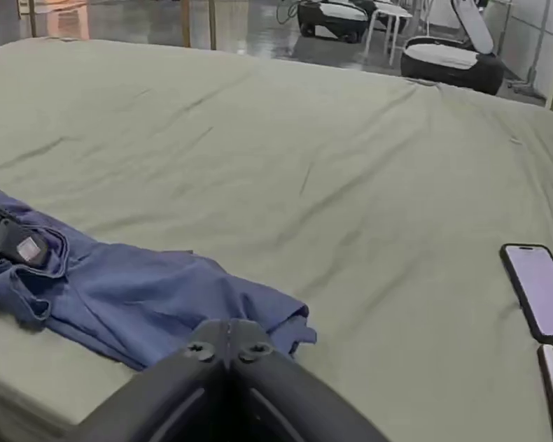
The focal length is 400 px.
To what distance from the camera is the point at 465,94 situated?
1.070m

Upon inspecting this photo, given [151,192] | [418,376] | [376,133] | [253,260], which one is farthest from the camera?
[376,133]

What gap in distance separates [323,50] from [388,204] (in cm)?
326.5

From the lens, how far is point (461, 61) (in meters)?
2.228

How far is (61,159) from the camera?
21.89 inches

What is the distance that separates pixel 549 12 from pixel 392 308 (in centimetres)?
343.8

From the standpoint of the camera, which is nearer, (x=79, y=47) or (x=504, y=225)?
(x=504, y=225)

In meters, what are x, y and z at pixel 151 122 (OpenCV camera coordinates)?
(-0.232, -0.182, 0.696)

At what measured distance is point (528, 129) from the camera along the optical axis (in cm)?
86.4

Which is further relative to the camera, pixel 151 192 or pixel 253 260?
pixel 151 192

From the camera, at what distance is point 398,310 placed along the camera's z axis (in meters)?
0.397

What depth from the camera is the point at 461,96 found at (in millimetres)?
1040

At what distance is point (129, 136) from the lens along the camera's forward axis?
2.109 ft

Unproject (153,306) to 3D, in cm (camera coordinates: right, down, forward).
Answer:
(-10.3, 7.6, 32.6)

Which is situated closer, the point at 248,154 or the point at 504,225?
the point at 504,225

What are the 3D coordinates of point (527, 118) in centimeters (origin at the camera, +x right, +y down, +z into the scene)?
(69.8, -25.1, 93.7)

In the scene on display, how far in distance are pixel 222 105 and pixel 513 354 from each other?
2.253ft

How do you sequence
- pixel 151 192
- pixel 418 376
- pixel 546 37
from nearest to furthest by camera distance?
1. pixel 418 376
2. pixel 151 192
3. pixel 546 37

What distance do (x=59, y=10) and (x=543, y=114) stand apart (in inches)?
266.12

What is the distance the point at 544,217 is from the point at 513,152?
0.247 meters

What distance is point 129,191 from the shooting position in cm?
50.8

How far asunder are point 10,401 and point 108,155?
408mm

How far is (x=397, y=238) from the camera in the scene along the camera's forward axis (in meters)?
0.493
